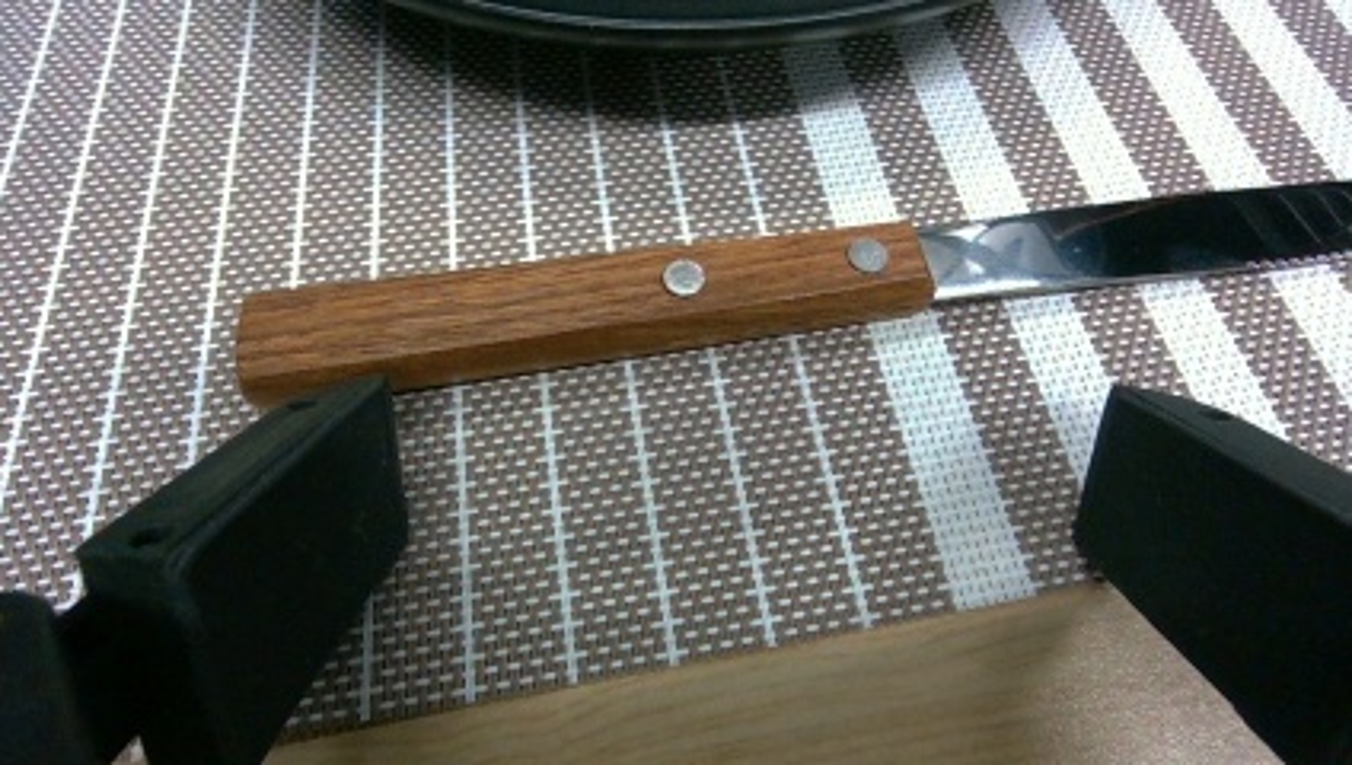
[request] I need the width of the wooden handle at <527, 317>. I need it in millimetres. Answer in JSON.
[reply] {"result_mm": 15}
[request] How far does the wooden handle at <527, 317> extend at its longest (millimetres)? Answer in JSON.
[reply] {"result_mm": 97}
[request] Tell me how far into the scene the wooden handle at <527, 317> sits, measured from the camera. I need it in millimetres. Answer in JSON.
[reply] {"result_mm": 96}
